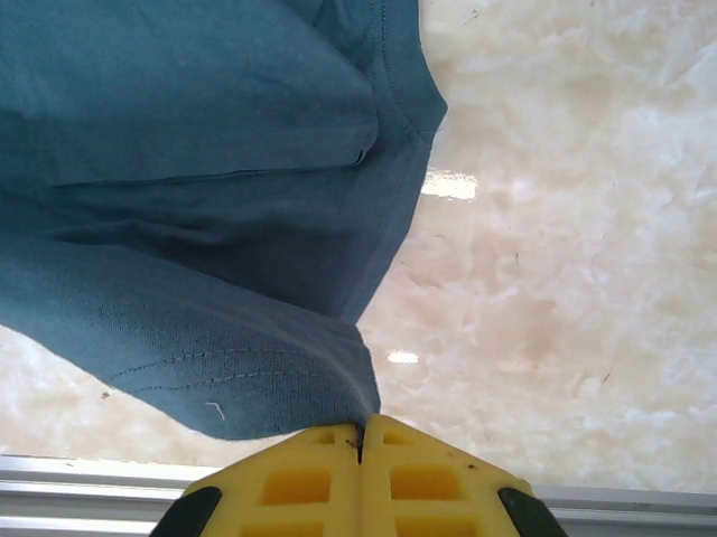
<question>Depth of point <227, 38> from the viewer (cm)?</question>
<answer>Looks like 21.1 centimetres.</answer>
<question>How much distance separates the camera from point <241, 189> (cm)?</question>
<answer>About 22.9 centimetres.</answer>
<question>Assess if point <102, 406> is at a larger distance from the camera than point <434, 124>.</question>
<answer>Yes.</answer>
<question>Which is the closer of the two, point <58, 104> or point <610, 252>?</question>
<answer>Point <58, 104>, I think.</answer>
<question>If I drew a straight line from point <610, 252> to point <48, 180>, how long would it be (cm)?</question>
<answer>About 31.4 centimetres, straight-line.</answer>
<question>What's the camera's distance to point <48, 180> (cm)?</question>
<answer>Depth: 22.7 centimetres.</answer>
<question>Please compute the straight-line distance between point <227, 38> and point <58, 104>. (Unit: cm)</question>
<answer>About 9.3 centimetres apart.</answer>
